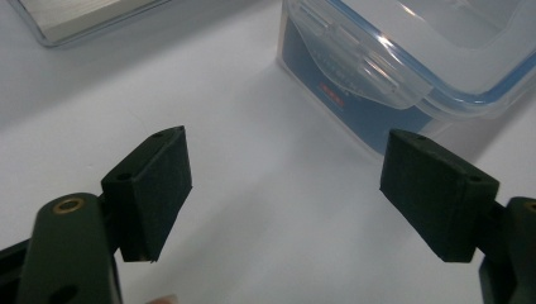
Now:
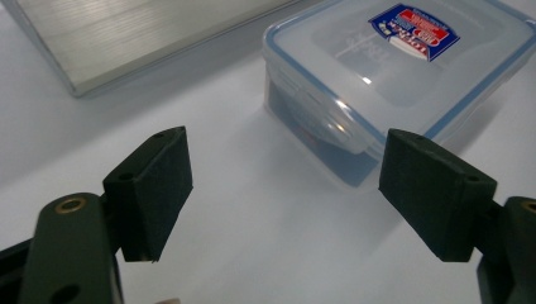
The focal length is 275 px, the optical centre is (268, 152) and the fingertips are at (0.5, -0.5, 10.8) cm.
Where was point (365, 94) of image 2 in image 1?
[417, 30]
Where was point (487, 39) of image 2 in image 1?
out of view
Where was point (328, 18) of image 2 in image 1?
out of view
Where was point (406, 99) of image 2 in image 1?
[471, 37]
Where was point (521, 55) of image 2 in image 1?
out of view
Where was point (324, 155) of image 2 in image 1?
[352, 117]
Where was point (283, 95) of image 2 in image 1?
[306, 38]
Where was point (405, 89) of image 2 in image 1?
[468, 24]
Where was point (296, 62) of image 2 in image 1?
out of view
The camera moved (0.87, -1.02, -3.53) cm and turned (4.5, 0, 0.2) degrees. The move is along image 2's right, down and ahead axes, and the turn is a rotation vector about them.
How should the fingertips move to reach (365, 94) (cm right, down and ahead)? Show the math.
Same point in image 1: (417, 30)
Lens distortion: small
With the camera's turn undone = (417, 30) rotated by (-4.5, 0, -0.2) degrees = (412, 55)
Shift in x = 412 - 365 = 47 px
Pixels from centre = 412 - 268 = 144 px
Depth = (focal length * move right - pixels from centre * move ahead) / shift = (275 * 0.87 - 144 * (-3.53)) / 47 = (239.25 - (-508.32)) / 47 = 747.57 / 47 = 15.9 cm
Right of the camera = (x - centre x) * depth / focal length = (365 - 268) * 15.9 / 275 = 5.6 cm
Down from the camera = (y - centre y) * depth / focal length = (94 - 152) * 15.9 / 275 = -3.4 cm
From the fingertips = (right, down, depth) - fingertips = (5.6, -3.4, 15.9) - (0.5, -0.5, 10.8) = (5.1, -2.9, 5.1) cm
Between the fingers? no
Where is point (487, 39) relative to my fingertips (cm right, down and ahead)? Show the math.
Same point in image 1: out of view, so can't triangulate
Depth: about 19.2 cm
Right of the camera: about 15.5 cm
Down from the camera: about -7.9 cm
From the fingertips = (right, down, depth) - fingertips = (15.5, -7.9, 19.2) - (0.5, -0.5, 10.8) = (15.0, -7.4, 8.4) cm
Between the fingers? no
